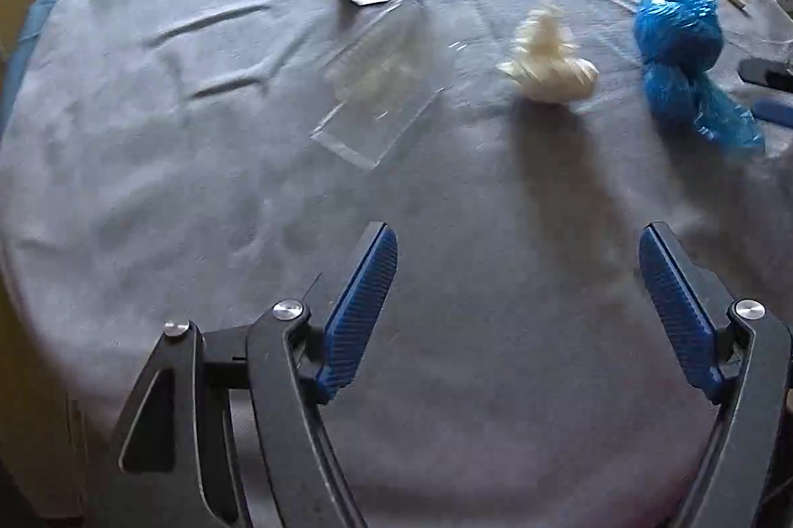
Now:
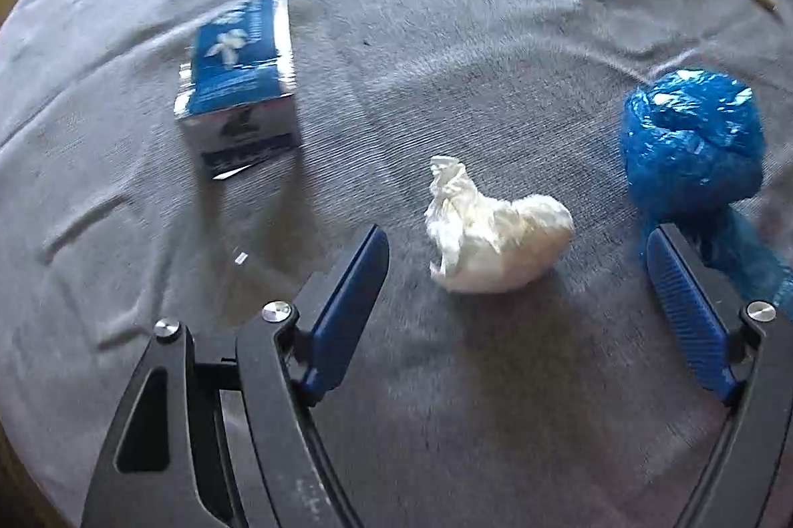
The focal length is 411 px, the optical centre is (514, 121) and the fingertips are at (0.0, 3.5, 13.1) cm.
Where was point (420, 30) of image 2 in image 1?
out of view
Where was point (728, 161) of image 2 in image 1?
[706, 25]
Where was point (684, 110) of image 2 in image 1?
out of view
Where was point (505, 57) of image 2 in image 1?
out of view
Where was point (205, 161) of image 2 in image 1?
out of view
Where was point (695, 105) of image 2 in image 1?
out of view
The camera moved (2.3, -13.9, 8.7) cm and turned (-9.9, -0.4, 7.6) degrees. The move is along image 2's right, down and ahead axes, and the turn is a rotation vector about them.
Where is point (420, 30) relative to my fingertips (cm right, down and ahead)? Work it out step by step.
In image 1: out of view, so can't triangulate
Estimated depth ≈ 22.1 cm
Right of the camera ≈ -5.2 cm
Down from the camera ≈ -5.1 cm
Offset = (right, down, depth) - fingertips = (-5.2, -5.1, 22.1) - (0.0, 3.5, 13.1) = (-5.2, -8.6, 9.0) cm
If I closed now, would that point be between the fingertips? no
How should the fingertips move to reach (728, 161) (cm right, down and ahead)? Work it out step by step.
In image 1: (706, 25)
Lens distortion: too large to triangulate
Estimated depth ≈ 14.2 cm
Right of the camera ≈ 8.2 cm
Down from the camera ≈ 1.5 cm
Offset = (right, down, depth) - fingertips = (8.2, 1.5, 14.2) - (0.0, 3.5, 13.1) = (8.2, -2.0, 1.1) cm
If I closed now, would that point be between the fingertips? no
